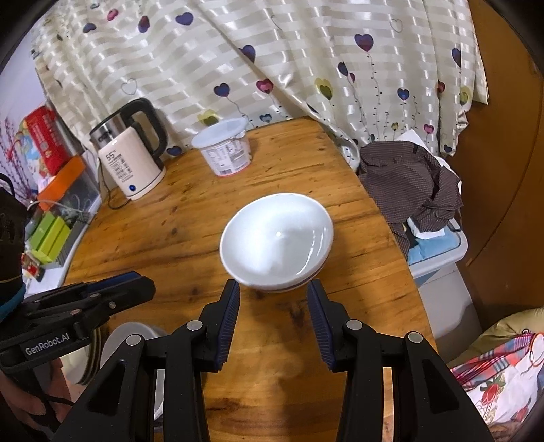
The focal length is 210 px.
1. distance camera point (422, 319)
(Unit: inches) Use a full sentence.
The z-distance from the camera to point (422, 319) is 6.2 in.
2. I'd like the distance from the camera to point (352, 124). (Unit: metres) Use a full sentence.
From the lens, point (352, 124) is about 0.554 m away.
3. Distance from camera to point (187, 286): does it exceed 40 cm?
nope
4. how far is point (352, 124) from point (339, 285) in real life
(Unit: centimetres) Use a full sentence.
Point (339, 285) and point (352, 124) are 54.8 cm apart.
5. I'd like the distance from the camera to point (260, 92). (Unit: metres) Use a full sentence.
Point (260, 92) has a depth from the camera of 0.513 m.
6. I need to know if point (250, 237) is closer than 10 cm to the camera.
nope
